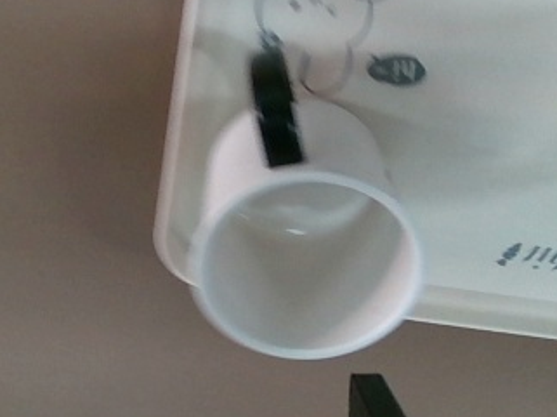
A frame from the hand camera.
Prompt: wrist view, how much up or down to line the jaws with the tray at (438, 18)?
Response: Approximately 10.4 cm up.

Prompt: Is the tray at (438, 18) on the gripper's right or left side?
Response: Pretty sure it's right.

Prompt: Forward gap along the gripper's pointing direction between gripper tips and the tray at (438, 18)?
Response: Approx. 15.6 cm.

